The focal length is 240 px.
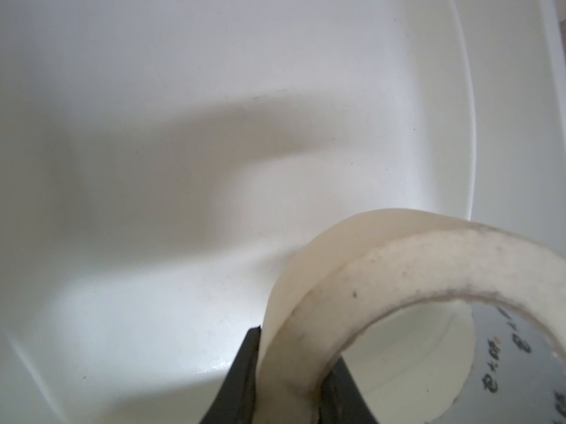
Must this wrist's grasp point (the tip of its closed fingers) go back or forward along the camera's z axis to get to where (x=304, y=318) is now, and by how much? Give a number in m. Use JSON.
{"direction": "back", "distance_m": 0.033}

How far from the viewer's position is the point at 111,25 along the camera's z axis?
6.64 inches

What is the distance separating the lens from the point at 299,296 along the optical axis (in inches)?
2.52

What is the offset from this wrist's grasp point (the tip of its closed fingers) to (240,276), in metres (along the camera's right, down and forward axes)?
(-0.034, -0.004, 0.084)

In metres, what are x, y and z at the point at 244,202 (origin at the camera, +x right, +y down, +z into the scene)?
(-0.029, -0.007, 0.181)

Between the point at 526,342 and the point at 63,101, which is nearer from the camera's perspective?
the point at 526,342

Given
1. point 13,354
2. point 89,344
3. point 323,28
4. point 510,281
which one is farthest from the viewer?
point 323,28

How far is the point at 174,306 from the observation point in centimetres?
17.2

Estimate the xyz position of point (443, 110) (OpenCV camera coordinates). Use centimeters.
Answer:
(12.6, -7.5, 18.1)

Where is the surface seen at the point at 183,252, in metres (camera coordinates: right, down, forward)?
(-0.071, 0.027, 0.174)

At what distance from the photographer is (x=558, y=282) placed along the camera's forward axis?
0.06 m

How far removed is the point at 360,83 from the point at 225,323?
209 mm

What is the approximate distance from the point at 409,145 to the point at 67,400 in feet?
0.96

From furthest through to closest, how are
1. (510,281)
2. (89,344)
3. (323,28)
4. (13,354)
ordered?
1. (323,28)
2. (89,344)
3. (13,354)
4. (510,281)

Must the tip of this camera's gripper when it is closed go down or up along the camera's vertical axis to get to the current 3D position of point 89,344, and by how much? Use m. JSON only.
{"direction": "down", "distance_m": 0.033}

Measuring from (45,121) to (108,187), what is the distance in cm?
5.4

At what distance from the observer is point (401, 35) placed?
198 mm

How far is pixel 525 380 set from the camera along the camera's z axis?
78 millimetres

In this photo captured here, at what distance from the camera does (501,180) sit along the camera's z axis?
0.504 feet

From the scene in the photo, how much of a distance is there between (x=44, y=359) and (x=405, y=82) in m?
0.31

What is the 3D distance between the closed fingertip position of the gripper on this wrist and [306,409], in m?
0.03

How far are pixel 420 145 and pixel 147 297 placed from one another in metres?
0.24

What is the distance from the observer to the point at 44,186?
0.520 feet

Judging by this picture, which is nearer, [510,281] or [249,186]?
[510,281]

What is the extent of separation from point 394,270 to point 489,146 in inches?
6.22

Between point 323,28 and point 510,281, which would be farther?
point 323,28

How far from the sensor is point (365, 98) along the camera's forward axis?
0.649 feet
